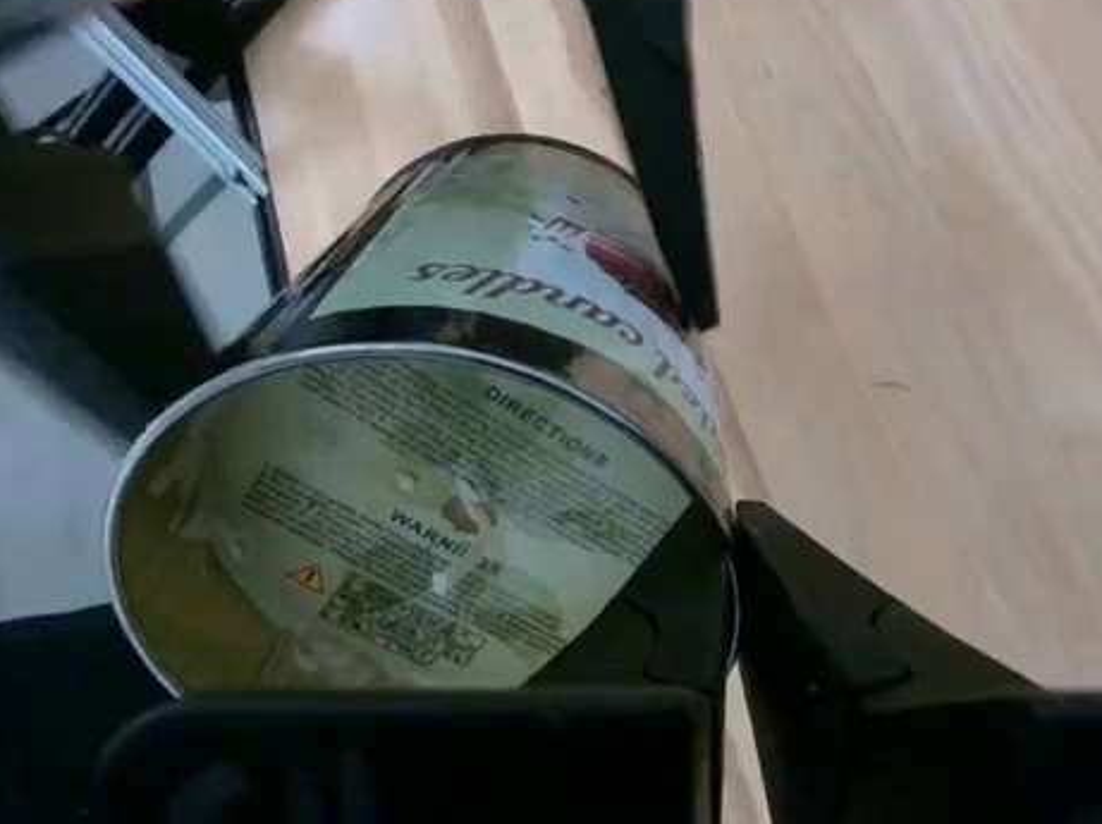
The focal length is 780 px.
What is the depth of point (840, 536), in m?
0.263
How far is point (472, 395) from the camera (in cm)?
11.3
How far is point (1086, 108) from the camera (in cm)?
23.2
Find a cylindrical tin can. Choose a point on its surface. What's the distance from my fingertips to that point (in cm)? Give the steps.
Where the fingertips would meet: at (722, 533), depth ≈ 10.9 cm
Cylindrical tin can: at (407, 493), depth ≈ 11.8 cm
Forward = object depth - fingertip depth = 11.8 - 10.9 = 0.9 cm
Right of the fingertips ≈ -4.7 cm
Down from the fingertips ≈ -0.5 cm
Straight-line distance = √(forward² + right² + down²) = √(0.9² + (-4.7)² + (-0.5)²) = 4.8 cm
